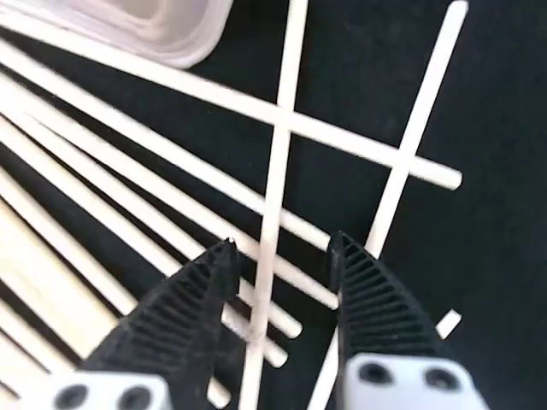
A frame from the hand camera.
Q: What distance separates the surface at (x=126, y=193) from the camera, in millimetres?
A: 132 mm
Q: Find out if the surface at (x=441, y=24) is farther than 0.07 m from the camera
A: Yes
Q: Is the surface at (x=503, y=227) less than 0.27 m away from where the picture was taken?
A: Yes
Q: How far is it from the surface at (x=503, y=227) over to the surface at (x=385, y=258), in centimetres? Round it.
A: 5 cm
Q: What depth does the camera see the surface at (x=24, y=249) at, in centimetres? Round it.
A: 13 cm
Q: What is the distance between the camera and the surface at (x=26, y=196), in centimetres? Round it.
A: 13 cm
